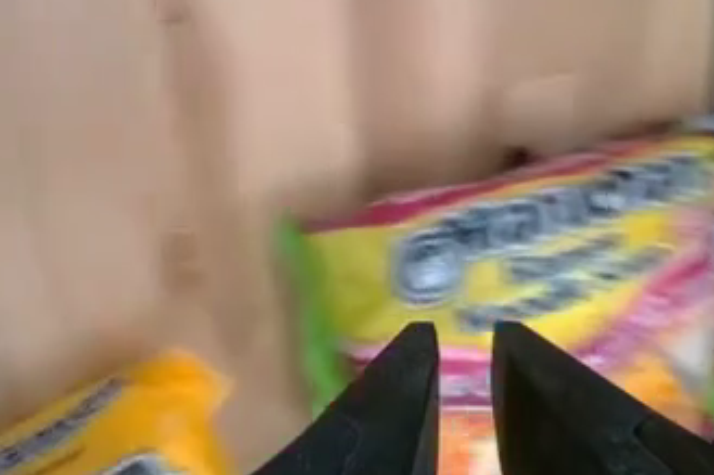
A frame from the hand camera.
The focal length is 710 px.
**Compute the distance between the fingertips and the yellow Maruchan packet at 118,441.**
0.078m

